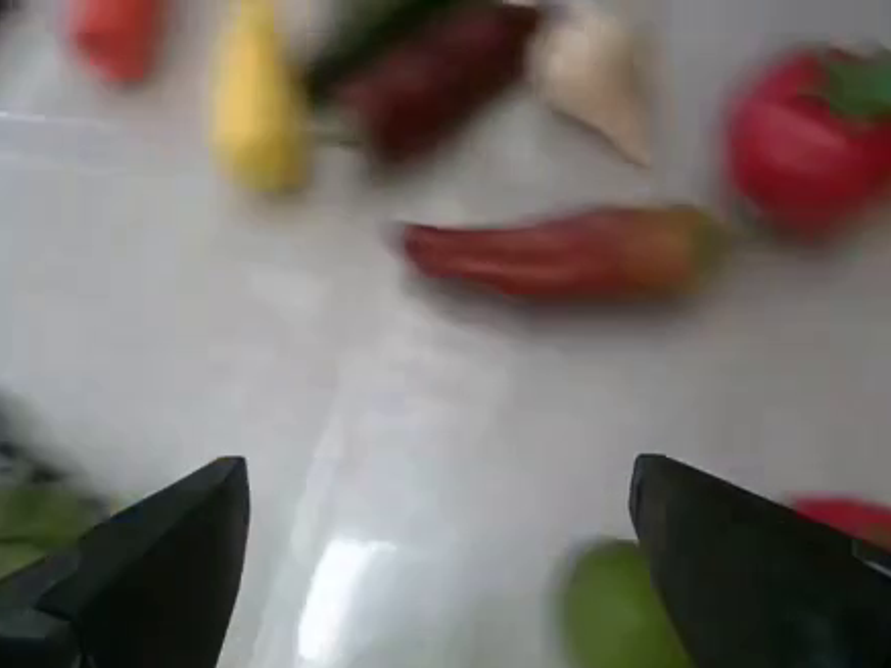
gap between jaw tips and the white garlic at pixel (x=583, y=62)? The separation between the fingertips and the white garlic at pixel (x=583, y=62) measures 257 millimeters.
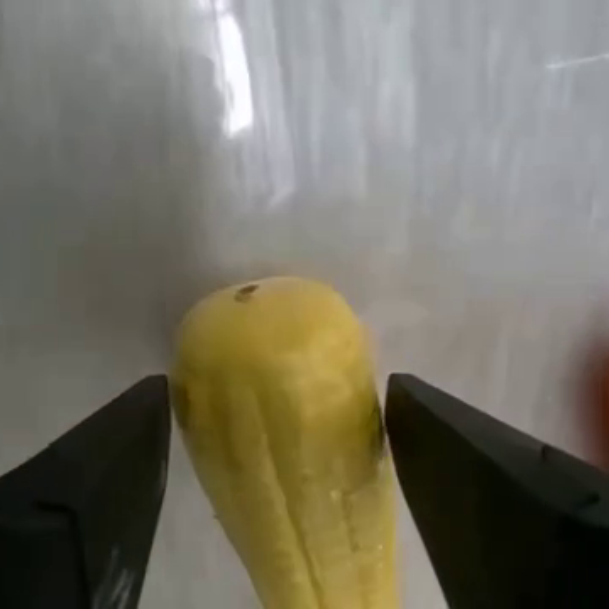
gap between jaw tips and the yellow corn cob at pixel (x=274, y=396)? The separation between the fingertips and the yellow corn cob at pixel (x=274, y=396) measures 17 millimeters.
